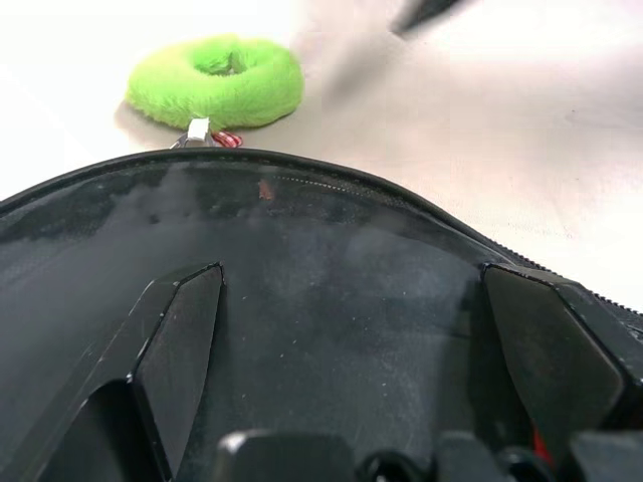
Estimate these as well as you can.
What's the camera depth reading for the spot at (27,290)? Approximately 102 millimeters
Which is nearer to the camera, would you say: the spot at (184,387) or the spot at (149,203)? The spot at (184,387)
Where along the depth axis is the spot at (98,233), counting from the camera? Approximately 112 millimeters
